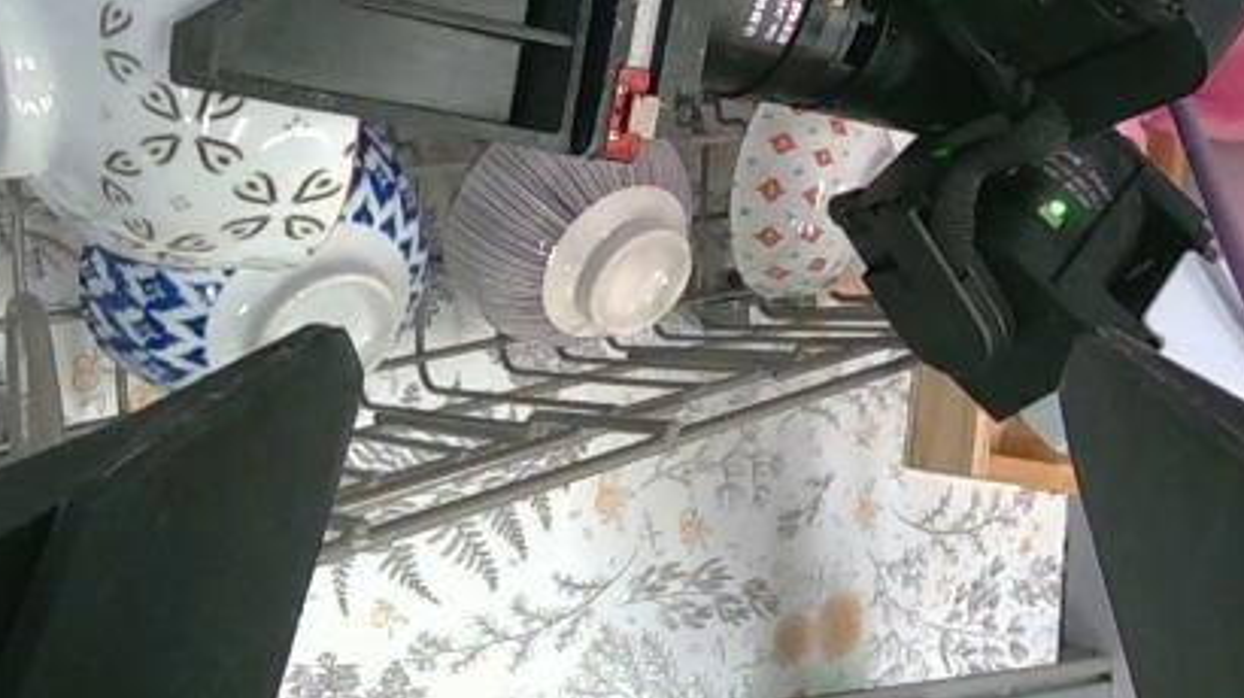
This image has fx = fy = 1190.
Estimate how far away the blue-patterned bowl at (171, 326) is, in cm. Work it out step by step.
True size ≈ 10.5 cm
Edge pixels: (110, 357), (423, 224)
Size in pixels = √((423 − 110)² + (357 − 224)²) = 340 px
Distance from the camera = focal length × true size / size in pixels = 1190 × 10.5 / 340 = 36.8 cm
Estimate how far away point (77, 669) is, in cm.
8.9
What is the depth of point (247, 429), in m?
0.12
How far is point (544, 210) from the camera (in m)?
0.44
